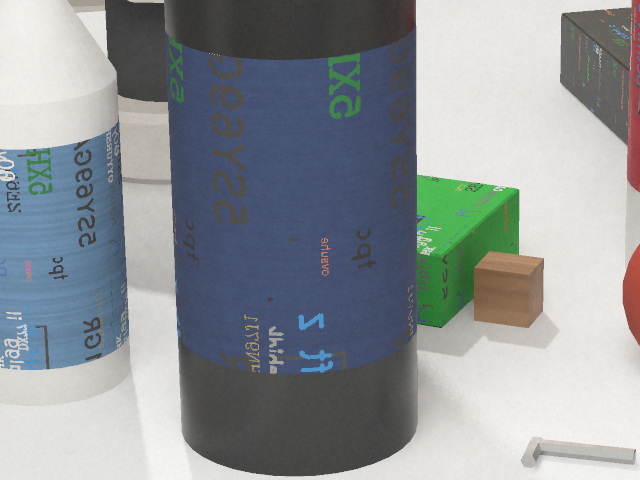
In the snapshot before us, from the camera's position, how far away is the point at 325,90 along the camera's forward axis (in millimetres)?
858

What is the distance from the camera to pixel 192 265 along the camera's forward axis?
899 millimetres

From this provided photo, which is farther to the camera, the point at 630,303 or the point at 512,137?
the point at 512,137

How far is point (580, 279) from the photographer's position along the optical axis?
107.8 cm

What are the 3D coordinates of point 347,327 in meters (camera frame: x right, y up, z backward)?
(0.010, -0.031, -0.892)

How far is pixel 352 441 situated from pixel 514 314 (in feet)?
0.48

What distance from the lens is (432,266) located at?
1023 millimetres

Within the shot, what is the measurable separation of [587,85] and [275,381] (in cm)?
43.9

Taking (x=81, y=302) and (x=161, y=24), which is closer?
(x=81, y=302)

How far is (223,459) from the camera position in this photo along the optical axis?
916 mm

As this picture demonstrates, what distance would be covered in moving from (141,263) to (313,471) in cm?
22.2

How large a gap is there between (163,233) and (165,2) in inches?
10.57

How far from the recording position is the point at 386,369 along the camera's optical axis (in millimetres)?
909

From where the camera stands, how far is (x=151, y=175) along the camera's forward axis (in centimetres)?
119.2

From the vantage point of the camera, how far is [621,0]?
4.849ft

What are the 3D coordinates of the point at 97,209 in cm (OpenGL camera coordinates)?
(-8.3, 1.1, -95.2)

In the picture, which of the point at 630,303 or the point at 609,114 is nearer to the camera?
the point at 630,303

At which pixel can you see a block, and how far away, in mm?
[508,289], 1027 mm
